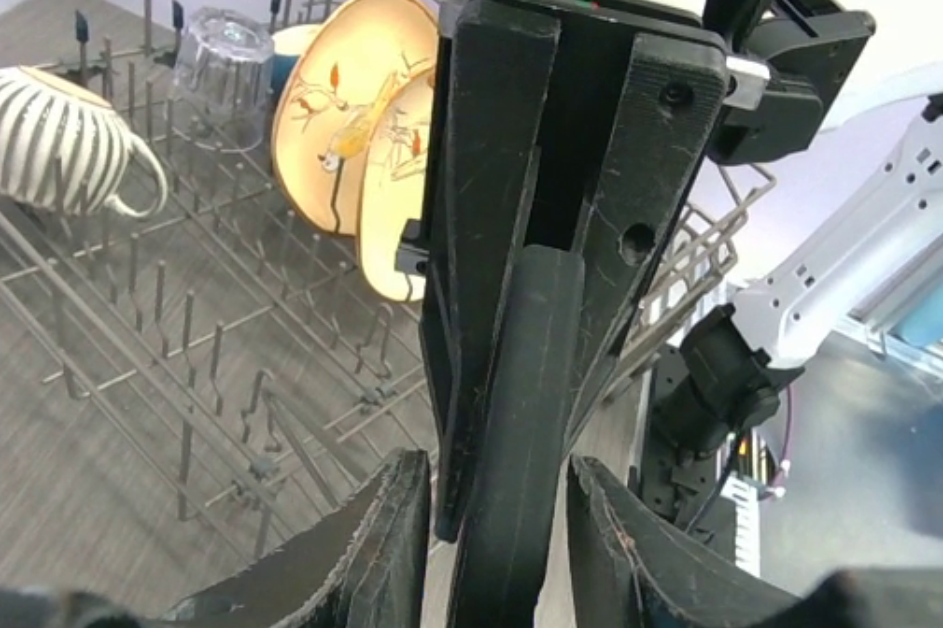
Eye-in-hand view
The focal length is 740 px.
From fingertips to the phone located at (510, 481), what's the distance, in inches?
Roughly 1.4 inches
